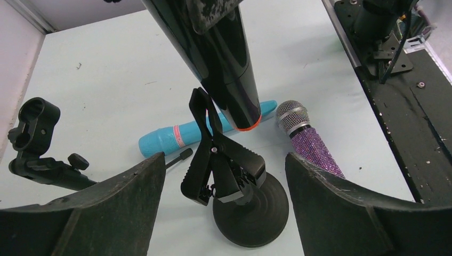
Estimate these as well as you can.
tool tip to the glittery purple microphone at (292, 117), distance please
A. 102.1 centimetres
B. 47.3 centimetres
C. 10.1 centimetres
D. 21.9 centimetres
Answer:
D
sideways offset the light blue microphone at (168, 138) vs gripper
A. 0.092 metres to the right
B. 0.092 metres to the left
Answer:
B
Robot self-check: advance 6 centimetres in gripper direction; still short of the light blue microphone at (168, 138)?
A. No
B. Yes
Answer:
B
